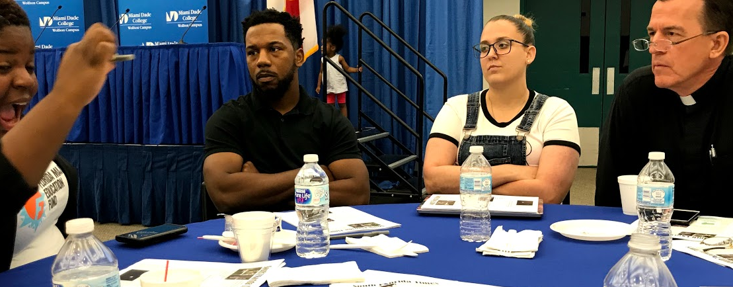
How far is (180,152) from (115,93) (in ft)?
2.56

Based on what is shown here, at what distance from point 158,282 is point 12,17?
84cm

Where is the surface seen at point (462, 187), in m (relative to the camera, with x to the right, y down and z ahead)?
(0.27, 0.12, 1.54)

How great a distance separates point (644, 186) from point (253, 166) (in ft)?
4.68

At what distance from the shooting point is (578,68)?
6.13 metres

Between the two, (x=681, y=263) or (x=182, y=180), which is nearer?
(x=681, y=263)

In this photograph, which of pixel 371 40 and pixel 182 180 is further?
pixel 371 40

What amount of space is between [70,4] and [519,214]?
5.45 m

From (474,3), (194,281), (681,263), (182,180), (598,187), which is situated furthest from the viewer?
(474,3)

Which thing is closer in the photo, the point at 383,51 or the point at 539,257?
the point at 539,257

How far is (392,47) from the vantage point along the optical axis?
17.7 ft

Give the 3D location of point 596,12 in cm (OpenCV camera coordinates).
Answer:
(246, -141, 601)

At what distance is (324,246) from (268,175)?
2.85 feet

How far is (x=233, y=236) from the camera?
135 centimetres

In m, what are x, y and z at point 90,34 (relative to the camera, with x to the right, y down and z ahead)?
(-0.49, -0.20, 0.96)

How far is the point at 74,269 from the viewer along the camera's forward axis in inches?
36.6

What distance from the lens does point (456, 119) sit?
235cm

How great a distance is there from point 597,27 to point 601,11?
0.17 metres

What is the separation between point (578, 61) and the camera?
612 centimetres

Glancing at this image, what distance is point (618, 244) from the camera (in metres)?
1.35

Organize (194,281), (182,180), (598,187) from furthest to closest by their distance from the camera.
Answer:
(182,180)
(598,187)
(194,281)

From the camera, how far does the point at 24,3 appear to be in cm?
540

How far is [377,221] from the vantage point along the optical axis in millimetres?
1583
